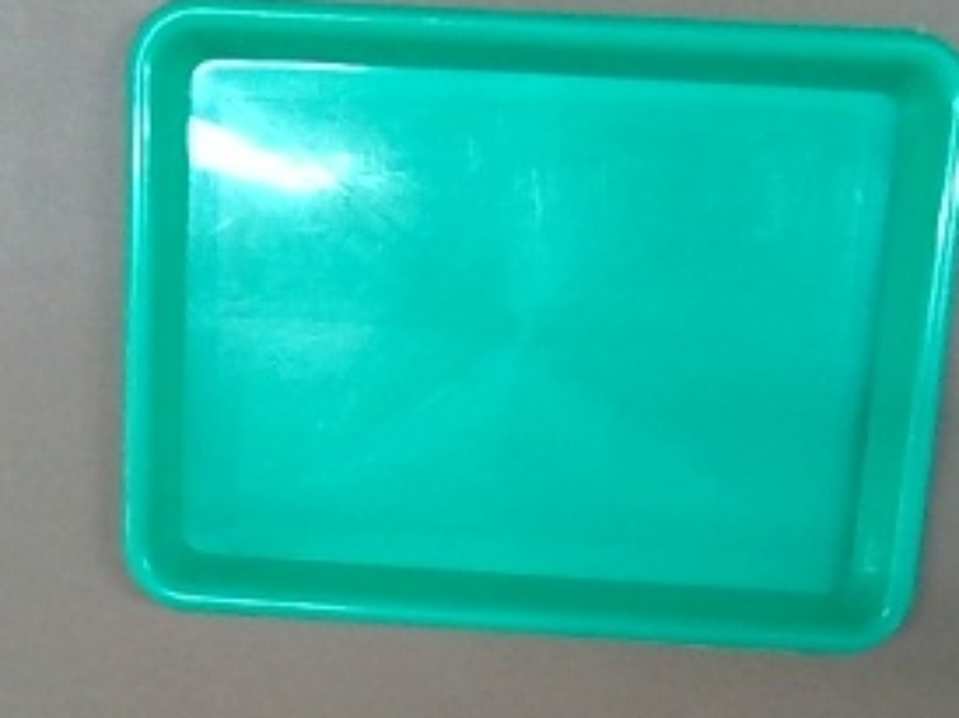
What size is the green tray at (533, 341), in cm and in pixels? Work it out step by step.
Actual span ≈ 34.0 cm
Edges: (126, 303), (947, 347)
Span in pixels = √((947 - 126)² + (347 - 303)²) = 822 px
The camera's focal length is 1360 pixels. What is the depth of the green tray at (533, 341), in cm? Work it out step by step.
Distance = focal length × actual span / span in pixels = 1360 × 34.0 / 822 = 56.3 cm
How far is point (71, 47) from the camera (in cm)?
56.5
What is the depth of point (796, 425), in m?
0.583
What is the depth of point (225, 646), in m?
0.616
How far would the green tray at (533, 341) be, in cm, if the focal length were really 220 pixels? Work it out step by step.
Distance = focal length × actual span / span in pixels = 220 × 34.0 / 822 = 9.1 cm
